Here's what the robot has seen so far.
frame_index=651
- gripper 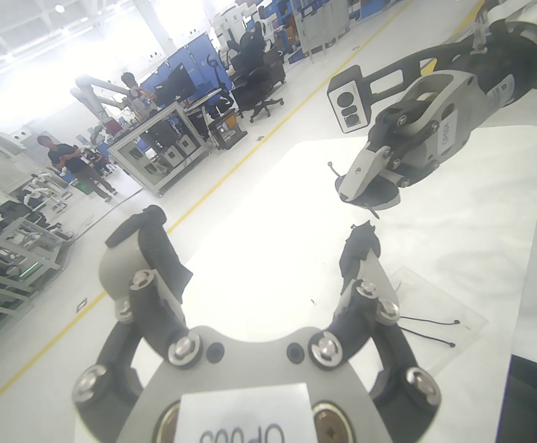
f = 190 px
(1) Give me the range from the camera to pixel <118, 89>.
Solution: Approximately 8.9 feet
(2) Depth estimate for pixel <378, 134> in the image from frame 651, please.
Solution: Approximately 0.5 feet
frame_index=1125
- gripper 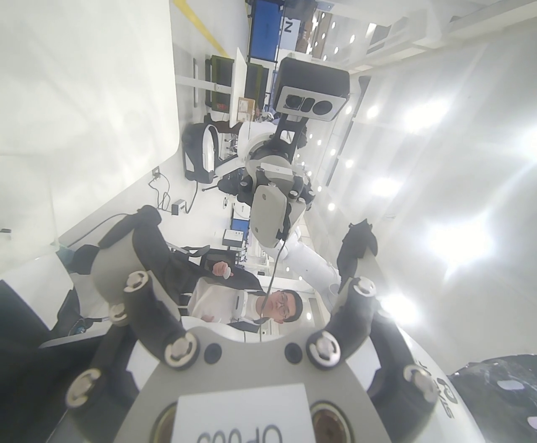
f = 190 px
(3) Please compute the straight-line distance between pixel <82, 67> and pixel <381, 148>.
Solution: Approximately 18.1 feet
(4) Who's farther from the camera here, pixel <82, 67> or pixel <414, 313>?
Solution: Pixel <414, 313>
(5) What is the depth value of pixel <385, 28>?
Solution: Approximately 14.3 feet
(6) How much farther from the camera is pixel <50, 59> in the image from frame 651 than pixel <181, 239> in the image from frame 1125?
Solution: 5.3 feet
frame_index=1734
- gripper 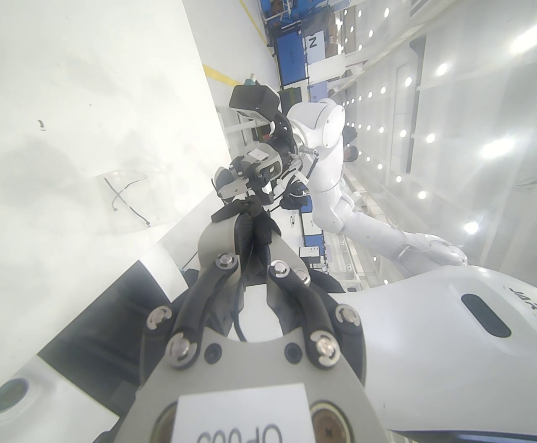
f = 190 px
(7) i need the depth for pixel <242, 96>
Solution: Approximately 0.8 feet
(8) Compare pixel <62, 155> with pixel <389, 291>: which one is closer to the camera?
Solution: Pixel <62, 155>
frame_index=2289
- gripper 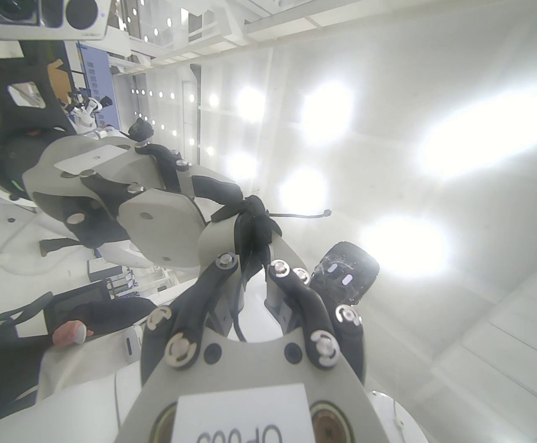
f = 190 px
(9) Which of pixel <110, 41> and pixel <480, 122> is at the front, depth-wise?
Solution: Pixel <480, 122>
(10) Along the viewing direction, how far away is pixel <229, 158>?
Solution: Approximately 17.9 feet
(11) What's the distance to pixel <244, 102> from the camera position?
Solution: Approximately 15.6 feet
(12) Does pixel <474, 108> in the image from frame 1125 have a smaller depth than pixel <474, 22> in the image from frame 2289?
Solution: No
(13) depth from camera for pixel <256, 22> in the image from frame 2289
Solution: Approximately 13.1 feet
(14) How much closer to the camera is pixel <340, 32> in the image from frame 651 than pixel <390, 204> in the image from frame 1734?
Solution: 4.2 feet
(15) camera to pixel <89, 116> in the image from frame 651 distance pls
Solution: Approximately 15.4 feet
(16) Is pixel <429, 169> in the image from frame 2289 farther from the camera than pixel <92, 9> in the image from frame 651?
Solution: No
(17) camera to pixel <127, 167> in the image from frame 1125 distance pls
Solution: Approximately 1.1 feet
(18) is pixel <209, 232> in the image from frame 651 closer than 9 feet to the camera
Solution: Yes
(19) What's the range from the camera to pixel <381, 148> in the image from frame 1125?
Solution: Approximately 14.7 feet
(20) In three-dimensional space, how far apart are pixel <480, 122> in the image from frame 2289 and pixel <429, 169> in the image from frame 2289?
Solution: Approximately 2.5 feet
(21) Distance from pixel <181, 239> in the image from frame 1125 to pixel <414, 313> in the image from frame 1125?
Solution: Approximately 14.5 feet
